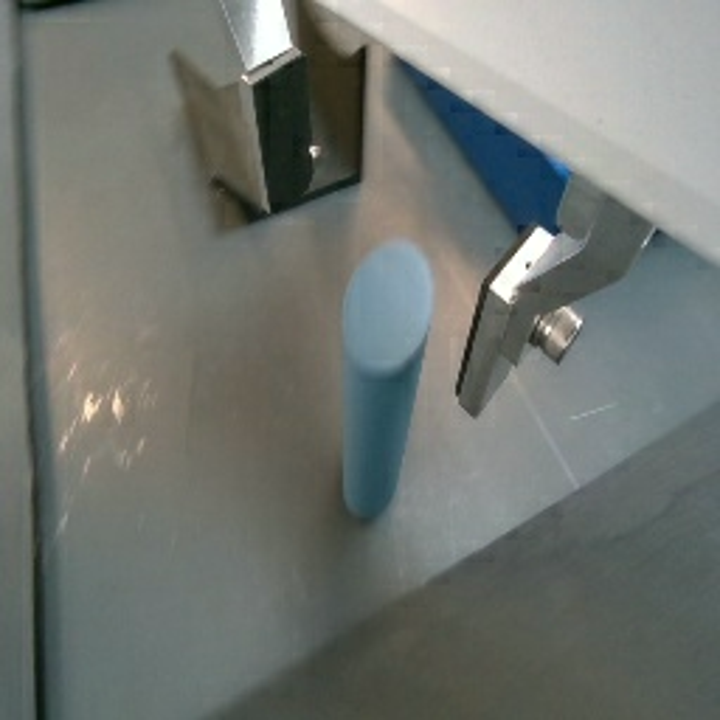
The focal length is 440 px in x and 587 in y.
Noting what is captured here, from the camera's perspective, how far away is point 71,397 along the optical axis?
9.44 inches

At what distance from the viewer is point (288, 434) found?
233 mm

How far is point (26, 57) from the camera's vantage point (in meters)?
0.382

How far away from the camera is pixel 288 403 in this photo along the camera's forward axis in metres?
0.241

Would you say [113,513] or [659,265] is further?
[659,265]

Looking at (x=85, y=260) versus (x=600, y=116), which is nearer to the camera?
(x=600, y=116)

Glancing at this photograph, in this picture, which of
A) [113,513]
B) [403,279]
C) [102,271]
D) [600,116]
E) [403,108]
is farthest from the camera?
[403,108]

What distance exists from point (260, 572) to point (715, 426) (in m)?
0.235

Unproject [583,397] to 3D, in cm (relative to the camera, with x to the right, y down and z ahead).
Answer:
(13.1, 1.6, 24.6)

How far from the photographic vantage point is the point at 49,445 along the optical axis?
0.746 ft

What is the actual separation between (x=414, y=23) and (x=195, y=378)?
201 mm

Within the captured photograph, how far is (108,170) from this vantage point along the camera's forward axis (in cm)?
32.1

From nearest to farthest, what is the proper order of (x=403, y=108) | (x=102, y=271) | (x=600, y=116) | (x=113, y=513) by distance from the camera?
1. (x=600, y=116)
2. (x=113, y=513)
3. (x=102, y=271)
4. (x=403, y=108)

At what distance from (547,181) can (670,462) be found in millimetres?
135

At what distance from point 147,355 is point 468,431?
0.603ft

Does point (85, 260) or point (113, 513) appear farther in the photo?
point (85, 260)

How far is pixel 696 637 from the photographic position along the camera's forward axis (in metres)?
0.132

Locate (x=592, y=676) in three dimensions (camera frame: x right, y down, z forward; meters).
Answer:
(0.073, 0.072, 0.132)

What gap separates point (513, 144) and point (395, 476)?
19.0cm

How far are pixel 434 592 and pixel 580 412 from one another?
118 millimetres

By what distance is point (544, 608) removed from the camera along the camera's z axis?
0.160 metres

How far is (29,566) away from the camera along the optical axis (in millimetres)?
192

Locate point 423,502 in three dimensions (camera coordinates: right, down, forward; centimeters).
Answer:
(3.6, 5.3, 21.9)
